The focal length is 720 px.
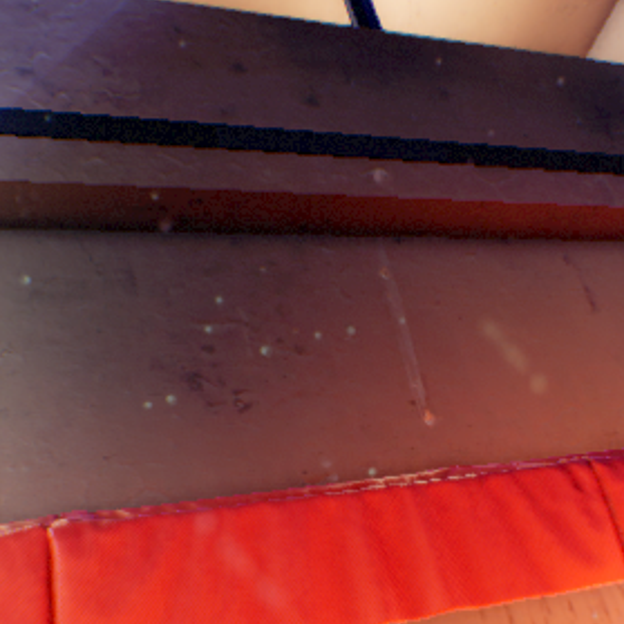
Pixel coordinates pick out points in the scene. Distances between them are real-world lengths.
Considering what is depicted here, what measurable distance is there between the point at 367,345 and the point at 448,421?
55 cm

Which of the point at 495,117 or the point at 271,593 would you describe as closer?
the point at 271,593

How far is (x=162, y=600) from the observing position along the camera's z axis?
4.57ft

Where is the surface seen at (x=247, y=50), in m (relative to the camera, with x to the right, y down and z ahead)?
(-0.31, -1.35, 4.24)

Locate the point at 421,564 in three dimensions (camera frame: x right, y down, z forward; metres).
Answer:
(0.25, 0.58, 1.55)

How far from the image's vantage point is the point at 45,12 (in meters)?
4.03

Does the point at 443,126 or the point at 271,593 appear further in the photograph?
the point at 443,126

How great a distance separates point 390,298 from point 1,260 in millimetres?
1788

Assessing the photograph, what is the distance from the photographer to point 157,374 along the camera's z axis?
3.18 meters

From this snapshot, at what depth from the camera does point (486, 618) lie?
2472mm

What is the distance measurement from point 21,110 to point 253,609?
112 inches

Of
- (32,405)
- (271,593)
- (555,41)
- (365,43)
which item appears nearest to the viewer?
(271,593)

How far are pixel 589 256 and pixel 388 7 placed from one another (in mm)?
3175

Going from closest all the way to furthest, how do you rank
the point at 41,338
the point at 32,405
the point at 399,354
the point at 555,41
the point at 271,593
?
the point at 271,593
the point at 32,405
the point at 41,338
the point at 399,354
the point at 555,41

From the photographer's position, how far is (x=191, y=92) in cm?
392

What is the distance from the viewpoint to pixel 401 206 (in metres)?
3.86

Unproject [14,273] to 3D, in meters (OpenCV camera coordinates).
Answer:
(-1.26, -0.12, 3.36)

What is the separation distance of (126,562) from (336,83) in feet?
11.0

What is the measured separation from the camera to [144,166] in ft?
11.6

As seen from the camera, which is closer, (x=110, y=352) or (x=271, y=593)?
(x=271, y=593)

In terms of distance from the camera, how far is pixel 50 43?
3892 mm

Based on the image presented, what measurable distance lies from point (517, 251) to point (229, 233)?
166 cm

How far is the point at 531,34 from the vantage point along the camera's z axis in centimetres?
690
